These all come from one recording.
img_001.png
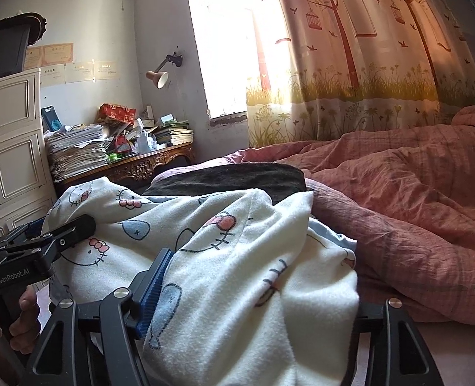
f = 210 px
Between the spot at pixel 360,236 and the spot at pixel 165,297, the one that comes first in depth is the spot at pixel 165,297.
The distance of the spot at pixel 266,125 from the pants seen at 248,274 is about 41.7 inches.
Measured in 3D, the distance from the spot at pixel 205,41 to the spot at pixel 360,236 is 56.4 inches.
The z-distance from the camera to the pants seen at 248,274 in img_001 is 3.4 inches.
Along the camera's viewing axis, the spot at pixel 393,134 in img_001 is 21.4 inches out.
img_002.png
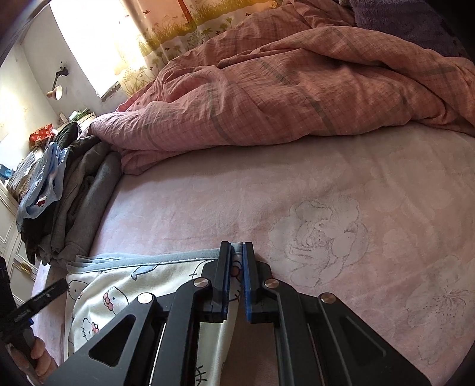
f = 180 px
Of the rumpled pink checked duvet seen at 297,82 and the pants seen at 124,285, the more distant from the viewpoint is the rumpled pink checked duvet.
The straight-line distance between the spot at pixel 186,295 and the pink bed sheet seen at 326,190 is 4.8 inches.
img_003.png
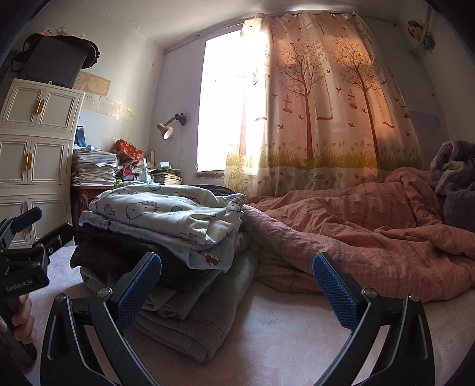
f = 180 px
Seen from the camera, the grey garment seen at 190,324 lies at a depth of 6.5 inches.
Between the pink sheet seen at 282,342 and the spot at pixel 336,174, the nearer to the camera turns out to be the pink sheet seen at 282,342.
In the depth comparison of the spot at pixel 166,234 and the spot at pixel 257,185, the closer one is the spot at pixel 166,234.
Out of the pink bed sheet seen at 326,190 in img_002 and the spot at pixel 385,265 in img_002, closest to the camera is the spot at pixel 385,265 in img_002.
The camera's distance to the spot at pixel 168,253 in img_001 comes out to 4.2 inches.
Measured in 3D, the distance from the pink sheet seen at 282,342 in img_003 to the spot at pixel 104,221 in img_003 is 11.7 inches.
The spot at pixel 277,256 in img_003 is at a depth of 13.8 inches.
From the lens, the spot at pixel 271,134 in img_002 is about 7.1 inches away.
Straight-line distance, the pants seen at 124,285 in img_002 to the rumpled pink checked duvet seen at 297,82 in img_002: 10.6 inches.
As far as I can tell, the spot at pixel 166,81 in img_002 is 12.4 inches from the camera.
